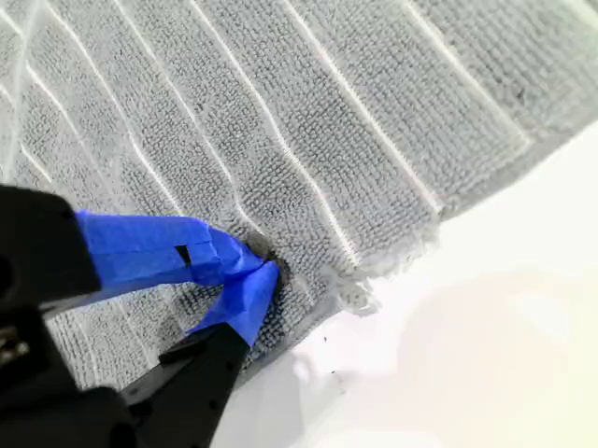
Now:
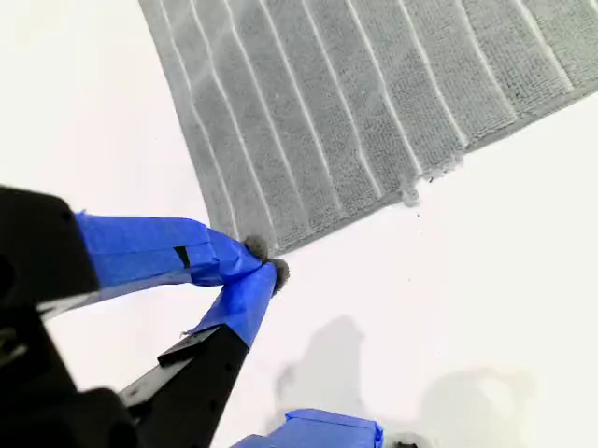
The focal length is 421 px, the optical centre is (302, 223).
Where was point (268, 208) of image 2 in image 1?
hidden
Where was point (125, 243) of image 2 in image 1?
on the gripper
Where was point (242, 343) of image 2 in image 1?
on the gripper
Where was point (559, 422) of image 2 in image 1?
out of view
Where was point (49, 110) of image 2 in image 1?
out of view
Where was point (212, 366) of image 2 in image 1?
on the gripper
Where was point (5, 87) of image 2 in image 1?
out of view
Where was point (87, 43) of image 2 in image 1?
out of view
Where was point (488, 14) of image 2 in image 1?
out of view
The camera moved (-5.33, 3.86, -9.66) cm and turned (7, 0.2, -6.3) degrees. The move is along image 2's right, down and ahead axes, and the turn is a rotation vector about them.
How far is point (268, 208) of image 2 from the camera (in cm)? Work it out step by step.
Same point in image 1: hidden, so can't triangulate
Estimated depth ≈ 26.6 cm
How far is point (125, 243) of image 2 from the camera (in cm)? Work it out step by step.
Same point in image 1: it moves with the camera, so can't triangulate
Estimated depth ≈ 8.4 cm
